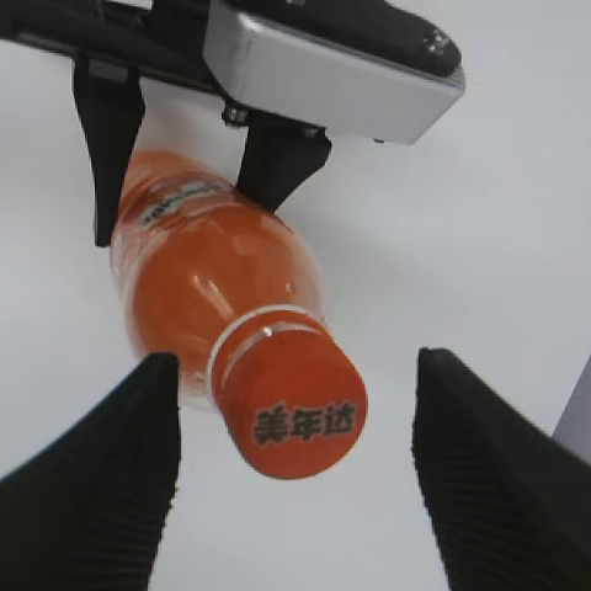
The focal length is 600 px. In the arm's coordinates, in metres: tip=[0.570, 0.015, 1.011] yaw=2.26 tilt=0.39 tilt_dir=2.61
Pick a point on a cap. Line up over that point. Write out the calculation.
Cap: pixel (297, 406)
Going straight down, the gripper lands at: (302, 399)
Gap right in the picture ≈ -0.001 m
Gap up in the picture ≈ -0.002 m
Picture right, in the arm's axes = (cos(yaw), sin(yaw)) = (cos(2.26), sin(2.26)) = (-0.636, 0.772)
Picture up, in the arm's axes = (-sin(yaw), cos(yaw)) = (-0.772, -0.636)
Move = gap right · picture right + gap up · picture up = -0.001 · (-0.636, 0.772) + (-0.002) · (-0.772, -0.636) = (0.002, 0.001) m
Goal = tip + move = (0.570, 0.015) + (0.002, 0.001) = (0.572, 0.016) m
Distance to move = √(0.002² + 0.001²) = 0.002 m
Lined up before the move (within 0.02 m)? 0.002 < 0.02, so yes
